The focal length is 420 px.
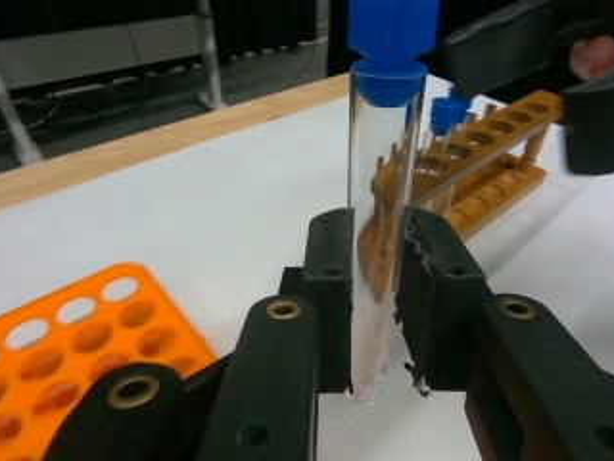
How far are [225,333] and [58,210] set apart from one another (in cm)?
19.7

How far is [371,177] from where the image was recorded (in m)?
0.071

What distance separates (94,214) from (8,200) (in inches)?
4.23

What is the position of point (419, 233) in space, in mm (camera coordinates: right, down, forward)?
(25, 1, 90)

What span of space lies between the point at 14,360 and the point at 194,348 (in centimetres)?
8.0

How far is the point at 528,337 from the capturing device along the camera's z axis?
6.4cm

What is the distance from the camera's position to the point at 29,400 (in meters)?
0.184

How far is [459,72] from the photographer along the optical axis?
15.6 cm

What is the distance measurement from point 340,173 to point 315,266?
336mm

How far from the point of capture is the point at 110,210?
361 millimetres

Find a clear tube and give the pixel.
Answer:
[380,241]

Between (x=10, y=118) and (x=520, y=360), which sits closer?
(x=520, y=360)

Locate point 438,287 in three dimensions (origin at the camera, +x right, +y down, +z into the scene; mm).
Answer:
(24, 10, 74)

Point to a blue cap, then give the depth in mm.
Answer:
(390, 45), 58 mm

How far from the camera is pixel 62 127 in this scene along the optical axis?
177.8 centimetres

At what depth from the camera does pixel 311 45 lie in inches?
105.71

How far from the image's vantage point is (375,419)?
0.737 ft

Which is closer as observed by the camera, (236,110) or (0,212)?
(0,212)

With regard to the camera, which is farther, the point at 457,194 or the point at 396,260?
the point at 457,194
